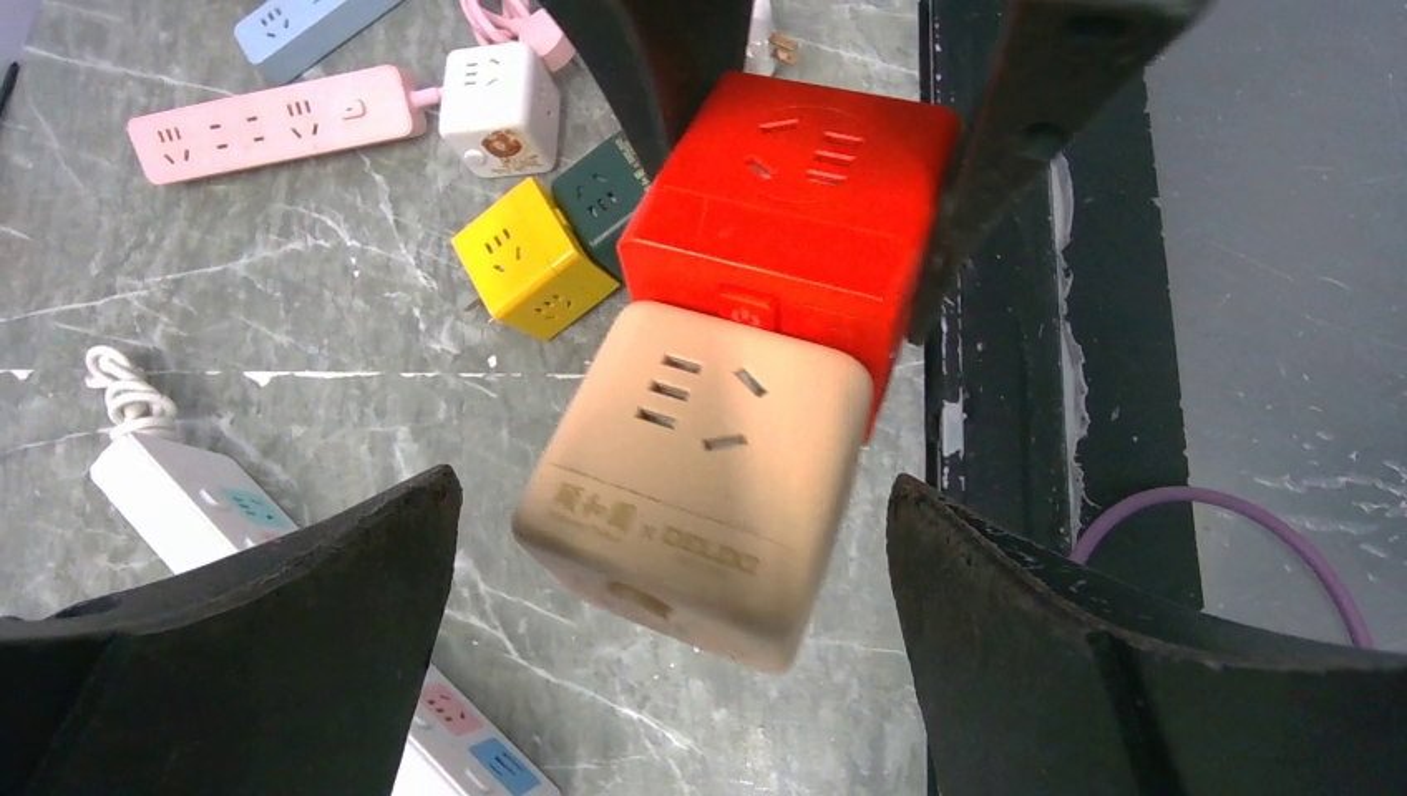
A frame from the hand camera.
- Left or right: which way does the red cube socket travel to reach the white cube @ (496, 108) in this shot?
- Left
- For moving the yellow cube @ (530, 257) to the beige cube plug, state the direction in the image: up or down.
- Down
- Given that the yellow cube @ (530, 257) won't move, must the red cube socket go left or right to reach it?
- Left
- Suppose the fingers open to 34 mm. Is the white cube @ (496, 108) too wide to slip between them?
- Yep
